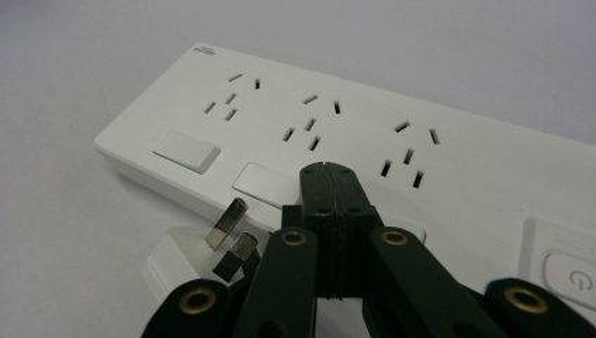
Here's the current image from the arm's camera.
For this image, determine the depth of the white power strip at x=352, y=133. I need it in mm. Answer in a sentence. I'd estimate 134 millimeters.
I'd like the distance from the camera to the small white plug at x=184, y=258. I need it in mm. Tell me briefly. Around 95 millimeters.
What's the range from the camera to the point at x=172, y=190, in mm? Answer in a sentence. It's roughly 135 millimeters from the lens.
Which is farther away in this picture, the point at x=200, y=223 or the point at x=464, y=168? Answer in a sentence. My answer is the point at x=200, y=223.
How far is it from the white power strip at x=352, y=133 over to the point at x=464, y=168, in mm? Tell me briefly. 47 millimeters or so.
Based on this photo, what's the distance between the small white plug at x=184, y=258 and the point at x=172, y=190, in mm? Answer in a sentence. I'd say 48 millimeters.
